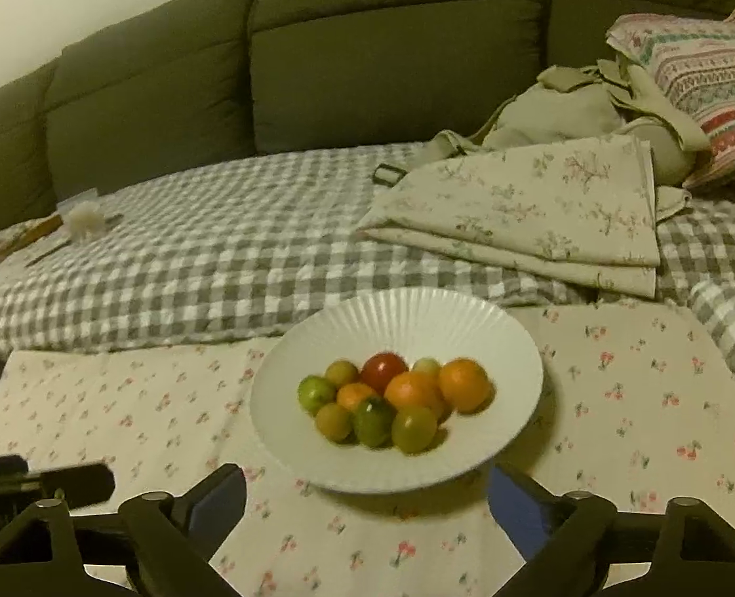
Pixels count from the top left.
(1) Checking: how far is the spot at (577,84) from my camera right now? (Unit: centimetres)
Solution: approx. 66.1 centimetres
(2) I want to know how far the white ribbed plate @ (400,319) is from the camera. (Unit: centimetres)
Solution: approx. 42.2 centimetres
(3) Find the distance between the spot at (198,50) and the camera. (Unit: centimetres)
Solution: approx. 91.3 centimetres
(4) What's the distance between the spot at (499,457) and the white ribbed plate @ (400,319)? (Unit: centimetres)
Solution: approx. 15.5 centimetres
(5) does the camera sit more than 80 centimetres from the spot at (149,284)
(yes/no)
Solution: no
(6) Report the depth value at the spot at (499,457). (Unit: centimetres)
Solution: approx. 31.1 centimetres
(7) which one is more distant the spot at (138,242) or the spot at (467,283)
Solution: the spot at (138,242)
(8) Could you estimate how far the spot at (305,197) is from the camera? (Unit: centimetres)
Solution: approx. 65.1 centimetres
